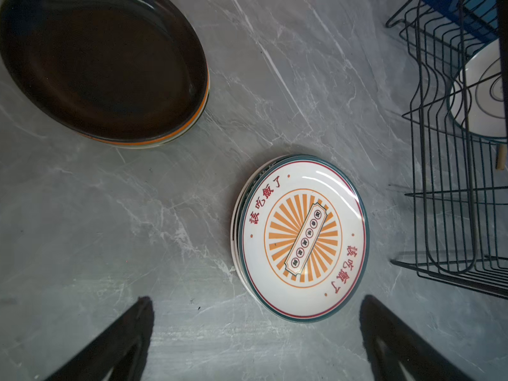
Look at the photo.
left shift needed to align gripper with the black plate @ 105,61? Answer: Yep.
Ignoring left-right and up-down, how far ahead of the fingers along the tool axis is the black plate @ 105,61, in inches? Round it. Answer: Something like 6 in.
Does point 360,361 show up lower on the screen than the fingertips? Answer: Yep.
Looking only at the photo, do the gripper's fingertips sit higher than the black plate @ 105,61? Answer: Nope.
